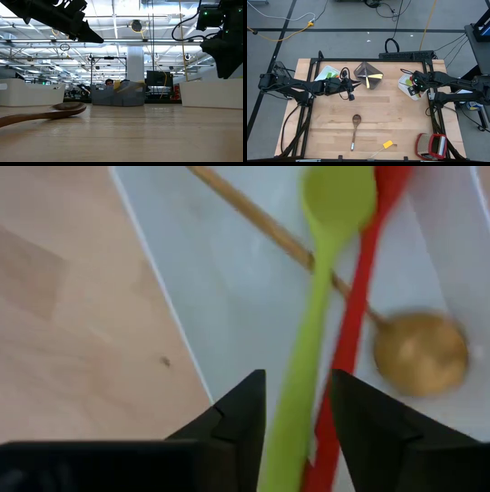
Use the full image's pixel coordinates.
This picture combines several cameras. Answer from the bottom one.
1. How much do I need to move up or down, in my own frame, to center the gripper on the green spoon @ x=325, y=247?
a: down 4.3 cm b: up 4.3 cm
b
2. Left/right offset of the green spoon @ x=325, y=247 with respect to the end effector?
right 1.9 cm
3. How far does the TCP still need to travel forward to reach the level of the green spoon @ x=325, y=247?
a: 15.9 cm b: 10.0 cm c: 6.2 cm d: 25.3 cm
c
